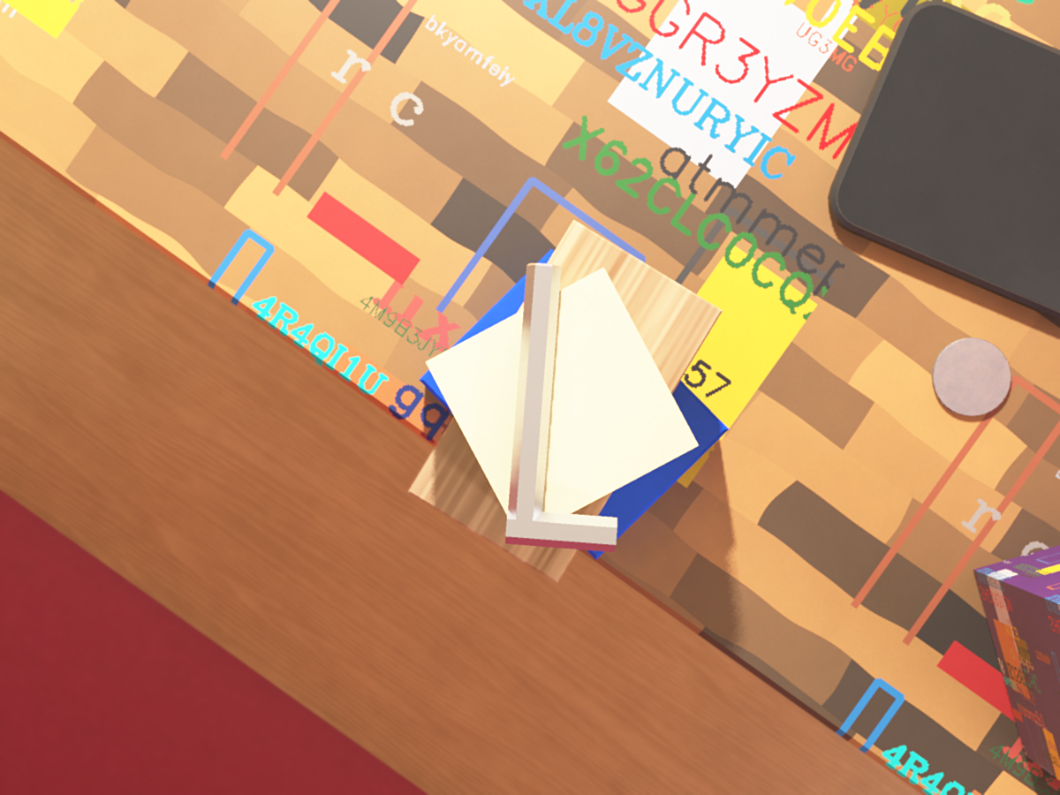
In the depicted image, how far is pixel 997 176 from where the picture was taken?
552 millimetres

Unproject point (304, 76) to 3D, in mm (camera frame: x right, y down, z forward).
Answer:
(-71, -102, 561)

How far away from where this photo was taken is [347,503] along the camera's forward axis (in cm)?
150.6

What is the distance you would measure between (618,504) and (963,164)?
0.153 m

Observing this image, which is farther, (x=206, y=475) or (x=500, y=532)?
(x=206, y=475)

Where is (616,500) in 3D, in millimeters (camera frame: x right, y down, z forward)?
(26, 31, 528)

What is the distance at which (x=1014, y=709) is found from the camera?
55.8cm

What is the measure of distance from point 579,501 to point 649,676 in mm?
1099

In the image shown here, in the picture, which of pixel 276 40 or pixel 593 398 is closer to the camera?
pixel 593 398

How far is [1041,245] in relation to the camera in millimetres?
553

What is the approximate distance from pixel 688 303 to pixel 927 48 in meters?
0.136

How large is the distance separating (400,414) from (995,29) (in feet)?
0.728

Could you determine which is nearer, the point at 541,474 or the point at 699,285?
the point at 541,474

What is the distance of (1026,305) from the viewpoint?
1.821ft

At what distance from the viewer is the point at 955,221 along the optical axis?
0.552 meters

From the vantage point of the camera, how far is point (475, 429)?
0.432 metres

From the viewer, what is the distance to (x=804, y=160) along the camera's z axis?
1.840ft
